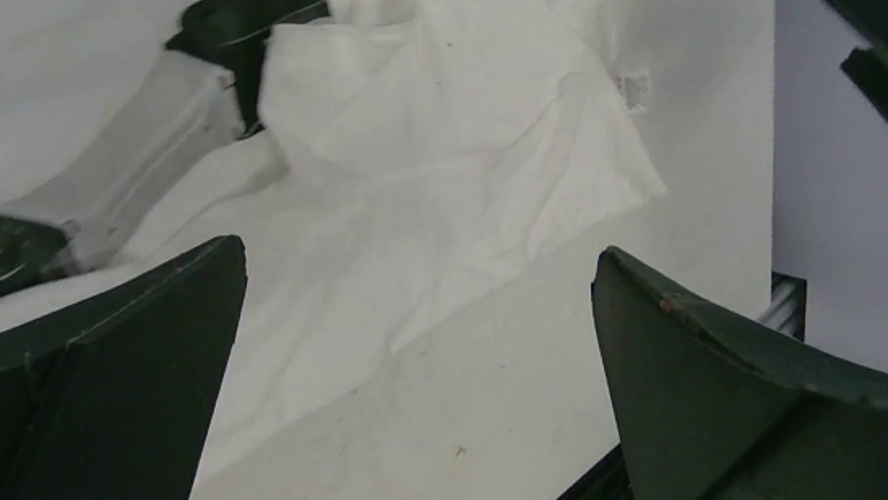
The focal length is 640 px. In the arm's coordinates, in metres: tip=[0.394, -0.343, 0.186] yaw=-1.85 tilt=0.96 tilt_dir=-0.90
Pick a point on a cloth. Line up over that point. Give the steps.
Cloth: at (453, 135)
Going straight down, the gripper lands at: (190, 173)
Error right in the picture ≈ 0.145 m
Error up in the picture ≈ 0.010 m
Picture right, in the arm's axes = (cos(yaw), sin(yaw)) = (cos(-1.85), sin(-1.85)) = (-0.276, -0.961)
Picture up, in the arm's axes = (-sin(yaw), cos(yaw)) = (0.961, -0.276)
Move = error right × picture right + error up × picture up = 0.145 × (-0.276, -0.961) + 0.010 × (0.961, -0.276) = (-0.030, -0.142) m
New position = tip + move = (0.394, -0.343) + (-0.030, -0.142) = (0.364, -0.485) m
Distance to move = √((-0.030)² + (-0.142)²) = 0.145 m
Lined up before the move (within 0.02 m)? 0.145 ≥ 0.02, so no
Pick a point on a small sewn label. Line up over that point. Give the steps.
Small sewn label: at (633, 86)
Going straight down, the gripper lands at: (190, 173)
Error right in the picture ≈ 0.275 m
Error up in the picture ≈ 0.037 m
Picture right, in the arm's axes = (cos(yaw), sin(yaw)) = (cos(-1.85), sin(-1.85)) = (-0.276, -0.961)
Picture up, in the arm's axes = (-sin(yaw), cos(yaw)) = (0.961, -0.276)
Move = error right × picture right + error up × picture up = 0.275 × (-0.276, -0.961) + 0.037 × (0.961, -0.276) = (-0.040, -0.274) m
New position = tip + move = (0.394, -0.343) + (-0.040, -0.274) = (0.354, -0.617) m
Distance to move = √((-0.040)² + (-0.274)²) = 0.277 m
Lined up before the move (within 0.02 m)? 0.277 ≥ 0.02, so no
